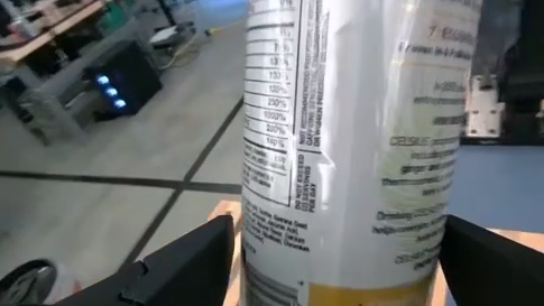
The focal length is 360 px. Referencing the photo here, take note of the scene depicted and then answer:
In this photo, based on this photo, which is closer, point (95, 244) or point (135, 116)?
point (95, 244)

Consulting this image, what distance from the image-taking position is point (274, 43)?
78 millimetres

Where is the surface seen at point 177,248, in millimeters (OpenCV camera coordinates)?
(-21, 21, 82)

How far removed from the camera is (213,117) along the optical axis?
8.445 ft

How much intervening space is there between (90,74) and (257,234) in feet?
10.519

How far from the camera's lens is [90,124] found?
3.283 metres

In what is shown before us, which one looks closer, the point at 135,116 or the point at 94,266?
the point at 94,266

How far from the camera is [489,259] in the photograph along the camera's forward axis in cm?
7.5

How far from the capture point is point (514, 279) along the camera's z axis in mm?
67

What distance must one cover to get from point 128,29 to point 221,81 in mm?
1019

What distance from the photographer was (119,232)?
6.316ft

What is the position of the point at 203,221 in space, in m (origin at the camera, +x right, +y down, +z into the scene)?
(-0.324, 0.329, 1.758)

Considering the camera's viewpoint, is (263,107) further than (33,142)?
No

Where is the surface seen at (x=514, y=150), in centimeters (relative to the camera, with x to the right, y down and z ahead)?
(41.8, -0.4, 59.1)

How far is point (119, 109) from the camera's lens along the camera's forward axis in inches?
120.36

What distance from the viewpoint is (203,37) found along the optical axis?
400.7 centimetres

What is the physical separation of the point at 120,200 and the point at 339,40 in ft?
7.496

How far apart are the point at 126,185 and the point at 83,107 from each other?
1343 millimetres

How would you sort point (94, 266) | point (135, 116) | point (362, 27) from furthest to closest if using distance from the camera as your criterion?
1. point (135, 116)
2. point (94, 266)
3. point (362, 27)

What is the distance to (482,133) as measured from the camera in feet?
1.985

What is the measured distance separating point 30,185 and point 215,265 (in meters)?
3.129

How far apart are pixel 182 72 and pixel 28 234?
6.312 ft

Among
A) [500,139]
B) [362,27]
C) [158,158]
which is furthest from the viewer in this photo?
[158,158]
